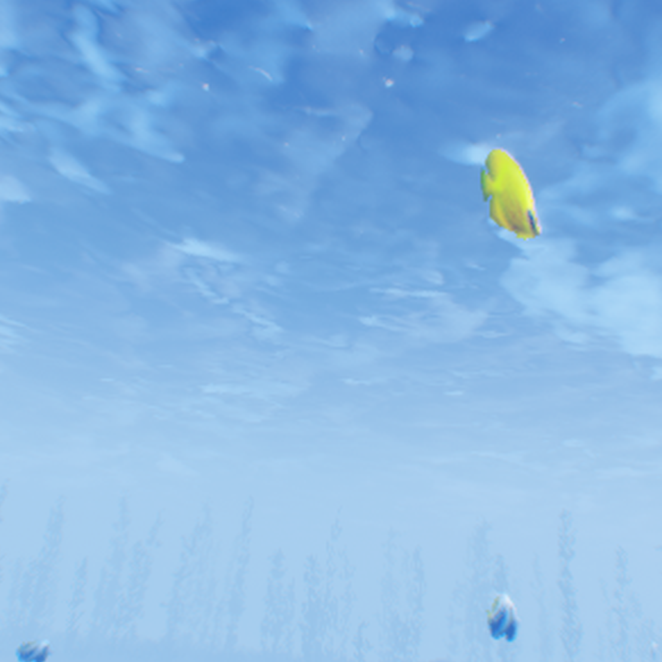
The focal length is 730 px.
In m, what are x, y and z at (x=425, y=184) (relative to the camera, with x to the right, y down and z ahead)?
(2.28, -3.53, 17.27)

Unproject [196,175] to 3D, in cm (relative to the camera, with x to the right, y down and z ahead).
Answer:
(-328, -383, 1782)

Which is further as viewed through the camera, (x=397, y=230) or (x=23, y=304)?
(x=23, y=304)

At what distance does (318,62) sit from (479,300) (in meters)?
11.6

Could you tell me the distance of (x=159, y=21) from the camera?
42.9 feet

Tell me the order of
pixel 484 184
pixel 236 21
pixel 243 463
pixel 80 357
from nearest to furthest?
pixel 484 184, pixel 236 21, pixel 80 357, pixel 243 463

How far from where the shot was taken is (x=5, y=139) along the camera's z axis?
1710cm

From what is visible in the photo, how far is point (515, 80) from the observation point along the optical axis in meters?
13.6

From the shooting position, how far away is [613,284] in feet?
70.2

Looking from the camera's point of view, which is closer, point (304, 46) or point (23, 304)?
point (304, 46)

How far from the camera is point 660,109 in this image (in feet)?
46.0

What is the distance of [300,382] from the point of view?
111 feet

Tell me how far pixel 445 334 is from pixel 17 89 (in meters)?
16.3

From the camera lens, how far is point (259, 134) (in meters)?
16.0

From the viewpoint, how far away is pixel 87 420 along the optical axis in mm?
45589

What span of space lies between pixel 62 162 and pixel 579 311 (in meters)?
16.1

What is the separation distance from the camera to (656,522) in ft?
221

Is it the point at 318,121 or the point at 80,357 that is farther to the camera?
the point at 80,357

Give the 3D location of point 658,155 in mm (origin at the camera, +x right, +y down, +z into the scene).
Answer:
(7067, -3803, 15377)

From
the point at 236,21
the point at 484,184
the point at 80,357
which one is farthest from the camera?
the point at 80,357

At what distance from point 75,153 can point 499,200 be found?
14.7m

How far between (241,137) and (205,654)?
32802 mm

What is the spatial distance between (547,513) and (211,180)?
58.4 meters
